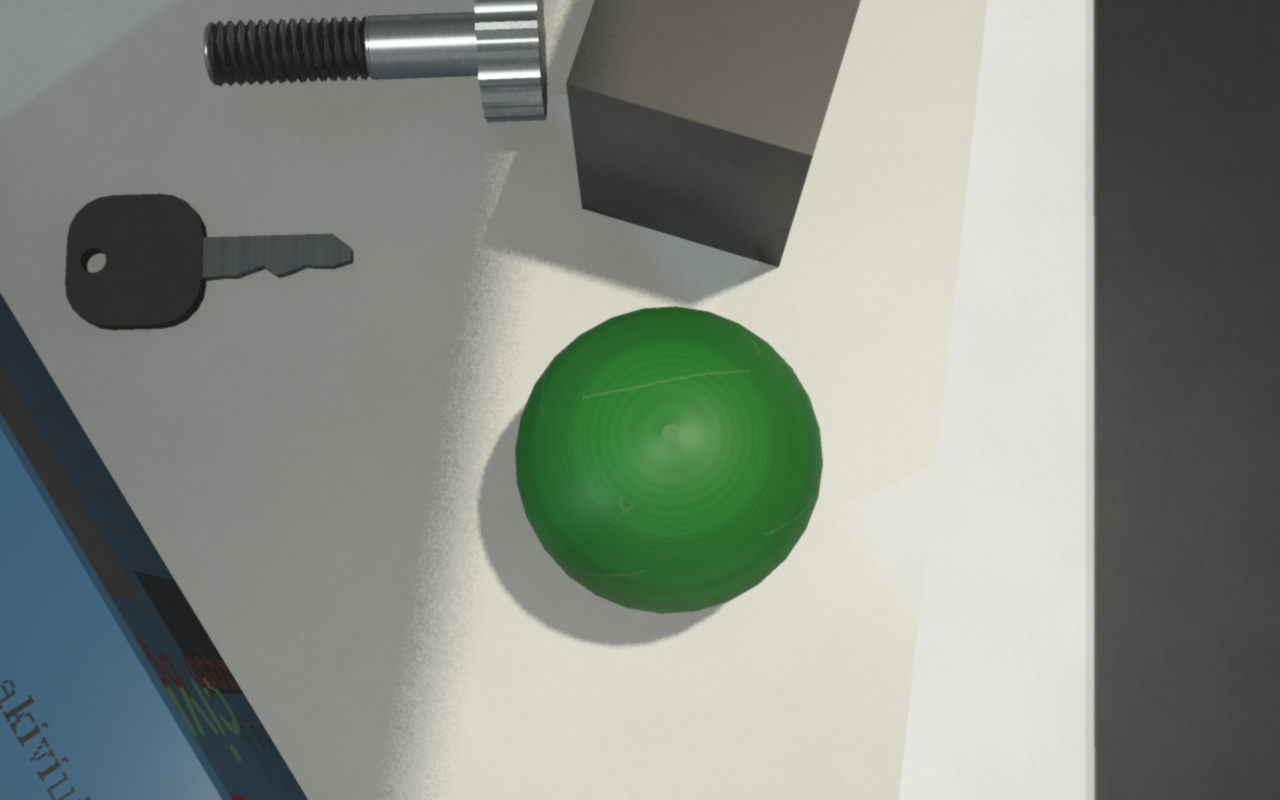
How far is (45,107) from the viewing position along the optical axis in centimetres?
24.8

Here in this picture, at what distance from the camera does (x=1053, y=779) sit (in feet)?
0.798

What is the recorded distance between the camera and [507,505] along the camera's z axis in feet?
0.771

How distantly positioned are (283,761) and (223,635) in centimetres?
2.1

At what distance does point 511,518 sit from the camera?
235mm

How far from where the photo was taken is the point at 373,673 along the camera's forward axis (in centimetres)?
23.0

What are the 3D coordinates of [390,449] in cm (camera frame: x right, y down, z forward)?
(-3.9, 0.8, 23.7)

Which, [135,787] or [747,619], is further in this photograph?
[747,619]

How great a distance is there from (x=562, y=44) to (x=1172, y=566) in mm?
1056

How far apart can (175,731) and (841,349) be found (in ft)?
0.371

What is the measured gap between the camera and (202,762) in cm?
19.0

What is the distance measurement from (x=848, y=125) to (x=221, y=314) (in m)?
0.104

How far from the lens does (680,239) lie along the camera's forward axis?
0.243m

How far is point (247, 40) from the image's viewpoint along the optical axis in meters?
0.233

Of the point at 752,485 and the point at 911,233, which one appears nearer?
the point at 752,485

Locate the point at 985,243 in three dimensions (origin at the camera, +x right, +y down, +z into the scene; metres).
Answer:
(0.059, -0.027, 0.261)
